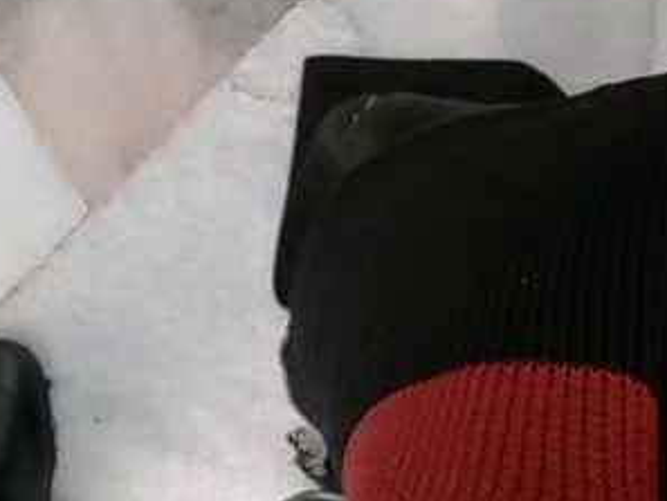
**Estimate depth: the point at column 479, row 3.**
653 millimetres.

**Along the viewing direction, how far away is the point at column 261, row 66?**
670 millimetres.

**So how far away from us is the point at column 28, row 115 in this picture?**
689 millimetres.

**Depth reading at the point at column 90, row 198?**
681 millimetres.

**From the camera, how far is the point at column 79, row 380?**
676 millimetres.

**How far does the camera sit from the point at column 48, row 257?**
683 millimetres.

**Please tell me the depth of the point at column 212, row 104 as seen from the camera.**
673 millimetres.

